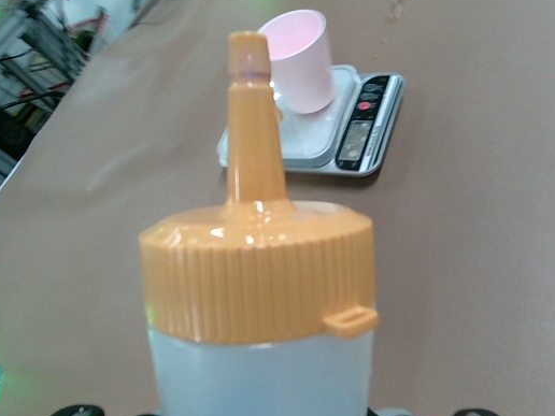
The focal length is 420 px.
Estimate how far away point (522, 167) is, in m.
0.389
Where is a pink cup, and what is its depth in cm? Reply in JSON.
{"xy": [297, 34], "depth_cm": 43.0}
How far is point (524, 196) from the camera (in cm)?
37.4
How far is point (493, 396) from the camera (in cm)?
30.4
